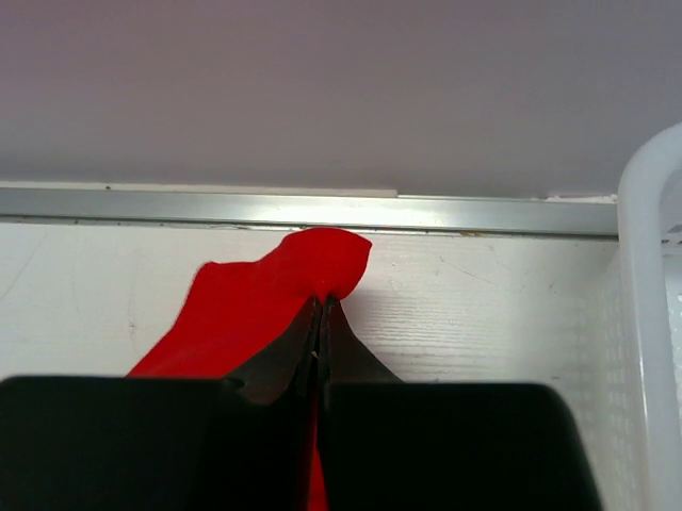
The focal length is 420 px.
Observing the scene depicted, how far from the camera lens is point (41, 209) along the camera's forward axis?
0.980 ft

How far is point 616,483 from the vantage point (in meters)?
0.21

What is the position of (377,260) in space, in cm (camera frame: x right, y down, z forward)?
(2.3, -0.1, 26.1)

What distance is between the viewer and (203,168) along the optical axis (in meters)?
0.28

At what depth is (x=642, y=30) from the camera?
148 millimetres

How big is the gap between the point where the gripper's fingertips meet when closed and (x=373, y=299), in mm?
108

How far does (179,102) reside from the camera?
8.12 inches

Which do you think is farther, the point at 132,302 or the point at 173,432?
the point at 132,302

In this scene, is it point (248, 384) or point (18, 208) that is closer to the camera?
point (248, 384)

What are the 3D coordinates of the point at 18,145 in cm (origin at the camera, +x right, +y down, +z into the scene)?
(-20.4, -7.4, 26.0)

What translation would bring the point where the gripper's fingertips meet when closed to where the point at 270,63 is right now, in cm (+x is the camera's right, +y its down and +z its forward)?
(-2.4, -10.1, 2.6)

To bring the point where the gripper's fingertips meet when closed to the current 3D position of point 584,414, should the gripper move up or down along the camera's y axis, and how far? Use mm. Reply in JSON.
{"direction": "down", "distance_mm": 67}

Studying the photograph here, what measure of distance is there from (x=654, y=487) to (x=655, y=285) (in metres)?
0.06

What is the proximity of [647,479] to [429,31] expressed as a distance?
0.17 metres

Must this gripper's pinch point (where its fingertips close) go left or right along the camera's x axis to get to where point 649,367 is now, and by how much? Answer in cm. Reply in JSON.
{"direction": "right", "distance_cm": 10.7}

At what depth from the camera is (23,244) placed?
28.6cm

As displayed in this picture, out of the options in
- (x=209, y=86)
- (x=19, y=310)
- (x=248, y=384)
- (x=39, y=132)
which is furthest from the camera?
(x=19, y=310)

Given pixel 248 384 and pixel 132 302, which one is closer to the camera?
pixel 248 384

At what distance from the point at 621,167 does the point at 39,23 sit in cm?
29.3

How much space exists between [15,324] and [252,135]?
20.3 cm

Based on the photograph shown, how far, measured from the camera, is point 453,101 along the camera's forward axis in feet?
0.63

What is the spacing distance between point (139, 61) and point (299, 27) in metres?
0.08

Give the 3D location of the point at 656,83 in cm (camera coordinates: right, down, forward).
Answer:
(13.2, -7.5, 17.2)

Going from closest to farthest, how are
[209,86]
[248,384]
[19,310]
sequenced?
[248,384] < [209,86] < [19,310]

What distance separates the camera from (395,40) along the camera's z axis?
0.16 metres

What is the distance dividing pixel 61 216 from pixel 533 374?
0.33 meters

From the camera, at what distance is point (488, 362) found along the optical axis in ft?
0.78
